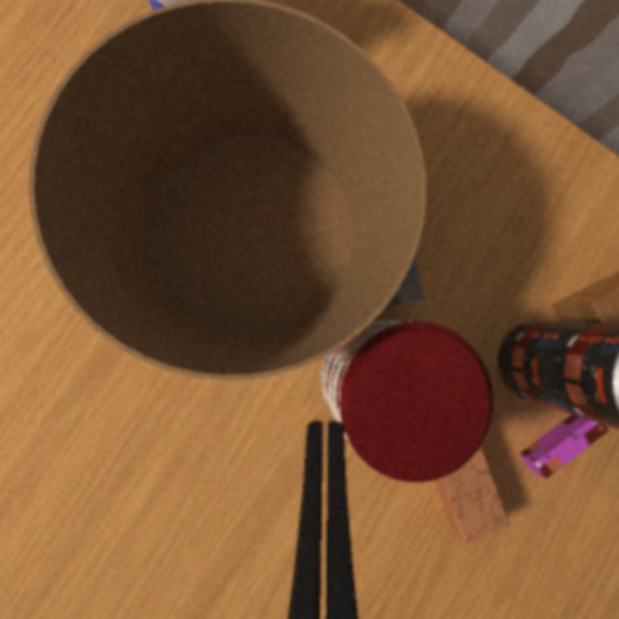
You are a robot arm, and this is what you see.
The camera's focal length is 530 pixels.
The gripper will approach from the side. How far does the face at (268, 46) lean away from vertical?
4 deg.
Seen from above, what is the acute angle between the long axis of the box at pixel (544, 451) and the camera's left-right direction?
33 deg.
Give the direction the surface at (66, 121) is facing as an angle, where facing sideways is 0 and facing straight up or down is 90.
3 deg.
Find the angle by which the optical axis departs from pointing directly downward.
3 deg.
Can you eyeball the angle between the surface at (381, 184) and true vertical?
5 deg.
